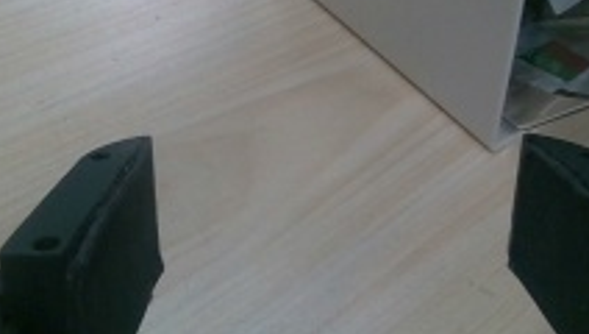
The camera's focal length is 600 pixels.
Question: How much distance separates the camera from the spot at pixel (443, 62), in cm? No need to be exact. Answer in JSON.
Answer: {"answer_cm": 19}

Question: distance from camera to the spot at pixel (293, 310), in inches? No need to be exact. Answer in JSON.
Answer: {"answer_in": 6}

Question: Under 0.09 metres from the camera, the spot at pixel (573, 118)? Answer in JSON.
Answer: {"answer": false}

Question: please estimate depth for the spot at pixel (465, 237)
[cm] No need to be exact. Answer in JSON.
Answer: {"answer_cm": 17}

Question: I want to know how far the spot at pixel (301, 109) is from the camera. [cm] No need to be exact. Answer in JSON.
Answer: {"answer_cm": 20}

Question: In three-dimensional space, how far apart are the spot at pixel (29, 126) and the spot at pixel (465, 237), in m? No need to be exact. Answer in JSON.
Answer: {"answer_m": 0.13}

